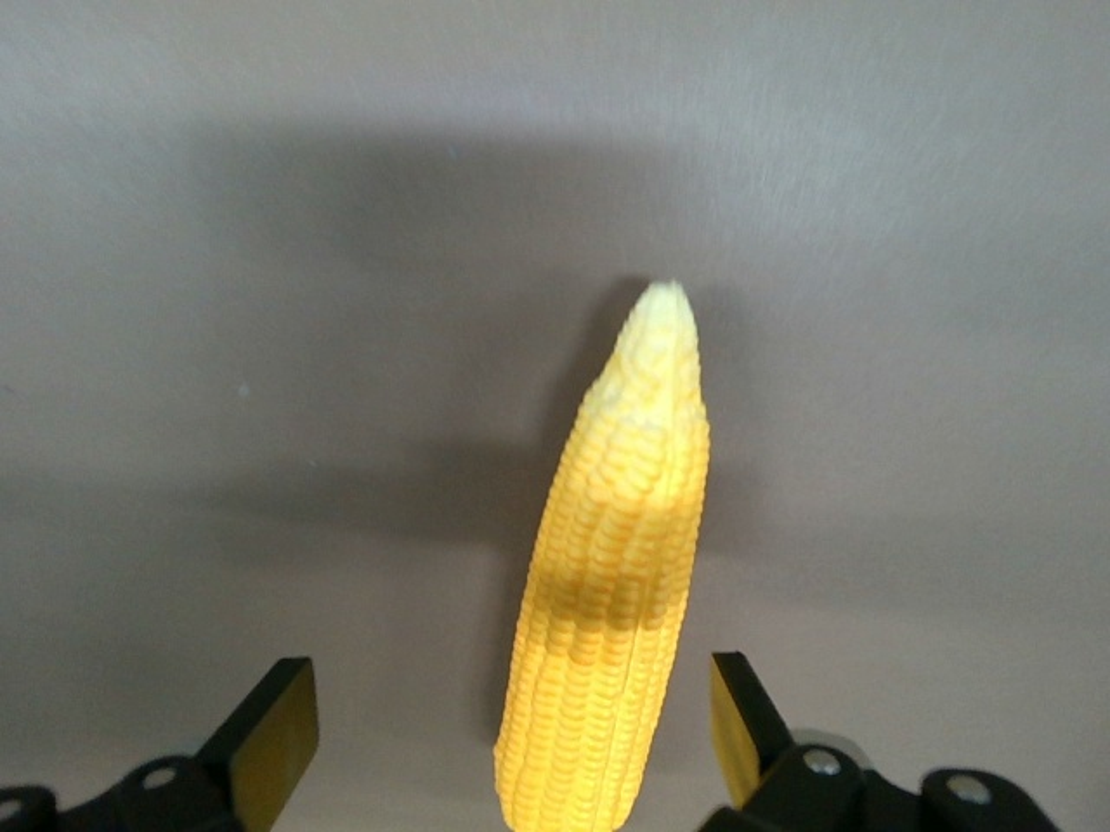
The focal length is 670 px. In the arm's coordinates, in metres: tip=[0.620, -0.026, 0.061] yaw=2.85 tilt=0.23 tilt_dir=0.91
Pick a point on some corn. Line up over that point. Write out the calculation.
Corn: at (607, 590)
Where the gripper would land: (528, 596)
Offset right in the image: about 0.022 m
Offset up in the image: about 0.010 m
Image right, in the arm's axes = (cos(yaw), sin(yaw)) = (cos(2.85), sin(2.85)) = (-0.958, 0.287)
Image up, in the arm's axes = (-sin(yaw), cos(yaw)) = (-0.287, -0.958)
Move = offset right * image right + offset up * image up = 0.022 * (-0.958, 0.287) + 0.010 * (-0.287, -0.958) = (-0.024, -0.003) m
New position = tip + move = (0.620, -0.026) + (-0.024, -0.003) = (0.596, -0.029) m
Distance to move = sqrt((-0.024)^2 + (-0.003)^2) = 0.024 m
Lined up before moving (within 0.02 m)? 0.024 >= 0.02, so no
